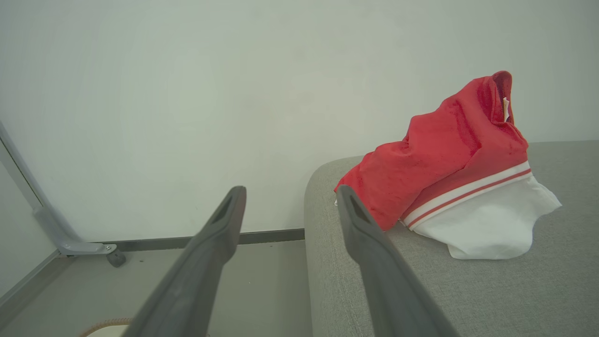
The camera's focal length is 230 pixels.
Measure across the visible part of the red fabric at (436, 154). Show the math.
Actual size ≈ 11.0 cm
Edges: (416, 115), (453, 188)
Apparent size = √((453 - 416)² + (188 - 115)²) = 82 px
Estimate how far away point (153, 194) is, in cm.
73.6
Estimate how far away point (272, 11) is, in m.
0.505
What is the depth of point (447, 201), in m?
0.277
